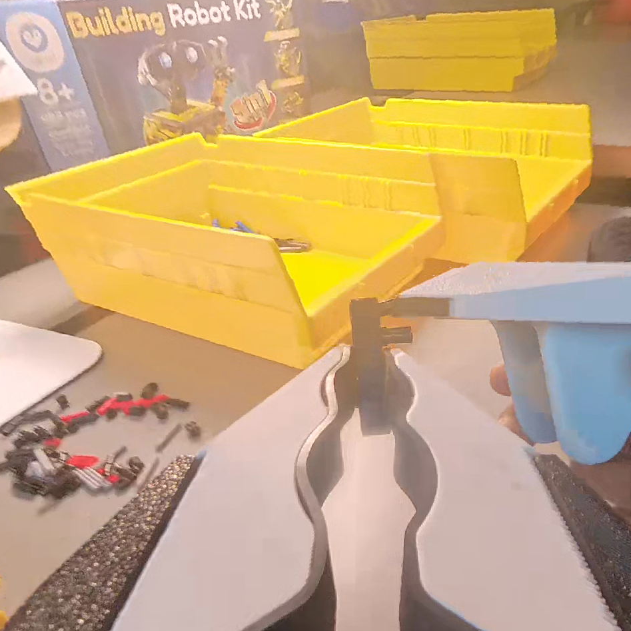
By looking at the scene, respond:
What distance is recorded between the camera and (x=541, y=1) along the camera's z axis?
3531 mm

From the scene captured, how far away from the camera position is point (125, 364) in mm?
427

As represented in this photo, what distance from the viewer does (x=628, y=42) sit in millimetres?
1340

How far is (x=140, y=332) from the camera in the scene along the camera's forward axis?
18.54 inches

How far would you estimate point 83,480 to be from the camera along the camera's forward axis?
0.31 m

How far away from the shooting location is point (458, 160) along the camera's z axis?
1.519ft

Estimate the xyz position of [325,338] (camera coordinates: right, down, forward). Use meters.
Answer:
(0.009, 0.021, 0.369)

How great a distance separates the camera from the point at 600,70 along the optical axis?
1054 mm

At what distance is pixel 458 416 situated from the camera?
0.10m

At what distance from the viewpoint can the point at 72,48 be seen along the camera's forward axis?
589 mm
